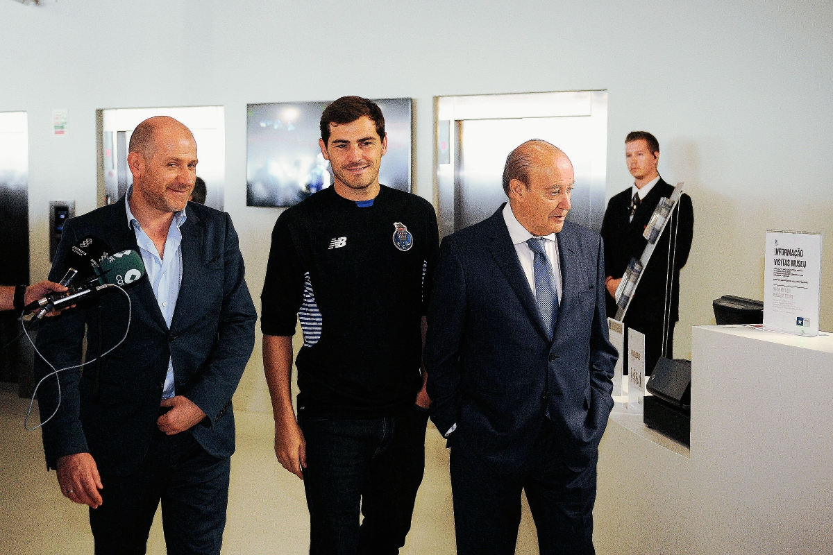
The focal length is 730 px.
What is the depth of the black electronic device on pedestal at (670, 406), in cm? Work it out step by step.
Edges: (667, 358), (666, 434)
True span ≈ 26.6 cm
Apparent span = sqrt((667 - 666)^2 + (434 - 358)^2) = 76 px
Distance = focal length * true span / apparent span = 730 * 26.6 / 76 = 255.5 cm
